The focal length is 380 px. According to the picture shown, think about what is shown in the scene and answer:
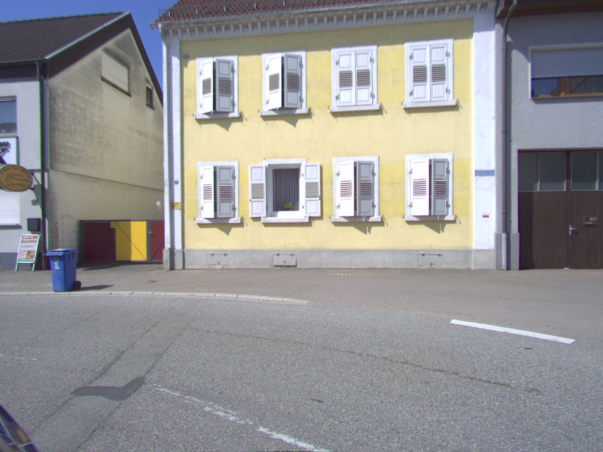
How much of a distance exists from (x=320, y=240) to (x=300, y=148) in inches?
105

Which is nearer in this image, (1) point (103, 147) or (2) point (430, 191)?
(2) point (430, 191)

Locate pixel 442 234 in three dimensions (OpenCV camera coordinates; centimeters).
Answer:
(389, 24, 1048)

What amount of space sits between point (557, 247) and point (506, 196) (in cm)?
210

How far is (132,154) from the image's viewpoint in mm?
16474

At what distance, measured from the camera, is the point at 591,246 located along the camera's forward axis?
10294 millimetres

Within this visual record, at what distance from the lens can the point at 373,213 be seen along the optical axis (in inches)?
419

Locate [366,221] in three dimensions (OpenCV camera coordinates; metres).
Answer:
(1.82, -0.13, 10.66)

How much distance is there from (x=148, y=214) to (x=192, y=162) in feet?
25.9

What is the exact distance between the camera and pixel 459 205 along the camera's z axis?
10435mm

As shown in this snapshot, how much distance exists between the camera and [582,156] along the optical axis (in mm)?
10340

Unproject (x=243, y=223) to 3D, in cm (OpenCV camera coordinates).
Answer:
(-172, -8, 1114)

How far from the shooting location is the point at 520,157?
33.7 feet

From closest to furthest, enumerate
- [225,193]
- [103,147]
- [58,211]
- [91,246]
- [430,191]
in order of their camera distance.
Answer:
[430,191], [225,193], [58,211], [91,246], [103,147]

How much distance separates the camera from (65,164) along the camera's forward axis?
40.6 feet

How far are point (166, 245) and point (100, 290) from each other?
2936mm

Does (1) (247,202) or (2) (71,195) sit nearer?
(1) (247,202)

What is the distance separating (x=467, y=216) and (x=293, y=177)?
510 cm

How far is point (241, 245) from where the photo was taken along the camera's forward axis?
11.2 meters

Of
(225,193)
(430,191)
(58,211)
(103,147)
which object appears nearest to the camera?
(430,191)

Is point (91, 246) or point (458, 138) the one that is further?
point (91, 246)

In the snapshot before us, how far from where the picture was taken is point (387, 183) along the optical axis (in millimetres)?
10650

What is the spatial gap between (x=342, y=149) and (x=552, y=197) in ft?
19.2
